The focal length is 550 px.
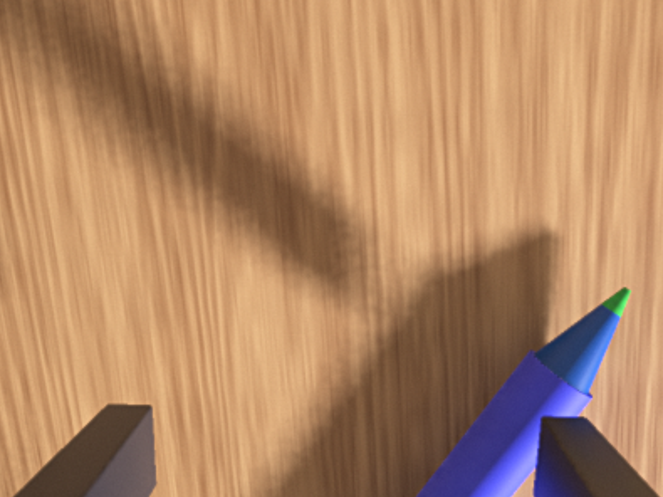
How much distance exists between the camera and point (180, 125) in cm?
12.9

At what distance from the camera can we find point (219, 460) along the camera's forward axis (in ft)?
0.47

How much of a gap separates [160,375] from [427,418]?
0.07m

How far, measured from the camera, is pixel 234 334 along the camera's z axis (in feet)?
0.45

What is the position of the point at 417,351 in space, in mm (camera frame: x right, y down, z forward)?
(21, 26, 136)

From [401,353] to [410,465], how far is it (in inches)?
1.22

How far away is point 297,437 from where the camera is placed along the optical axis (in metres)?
0.14

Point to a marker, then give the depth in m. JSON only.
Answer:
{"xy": [465, 489], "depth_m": 0.126}

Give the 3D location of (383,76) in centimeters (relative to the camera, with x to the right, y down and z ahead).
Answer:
(1.2, -3.9, 12.4)

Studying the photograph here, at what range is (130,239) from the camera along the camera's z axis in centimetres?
13.5

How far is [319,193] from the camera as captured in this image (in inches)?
5.13

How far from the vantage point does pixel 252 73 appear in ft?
0.41

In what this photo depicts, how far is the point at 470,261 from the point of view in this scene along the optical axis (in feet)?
0.43
